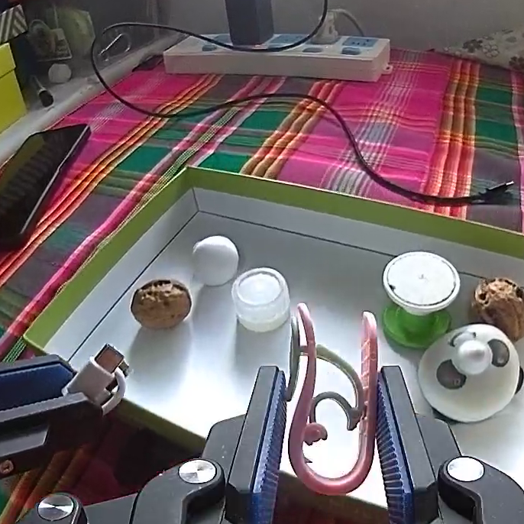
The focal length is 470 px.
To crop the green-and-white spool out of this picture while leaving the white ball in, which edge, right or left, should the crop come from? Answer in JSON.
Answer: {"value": "right"}
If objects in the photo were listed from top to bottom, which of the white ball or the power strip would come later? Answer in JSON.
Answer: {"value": "the white ball"}
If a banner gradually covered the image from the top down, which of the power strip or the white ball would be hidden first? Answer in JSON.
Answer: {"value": "the power strip"}
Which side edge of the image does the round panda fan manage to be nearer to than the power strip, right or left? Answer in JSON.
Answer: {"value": "right"}
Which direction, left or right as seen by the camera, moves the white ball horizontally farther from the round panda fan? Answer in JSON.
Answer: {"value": "left"}
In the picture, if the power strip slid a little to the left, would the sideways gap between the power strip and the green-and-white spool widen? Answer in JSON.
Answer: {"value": "yes"}
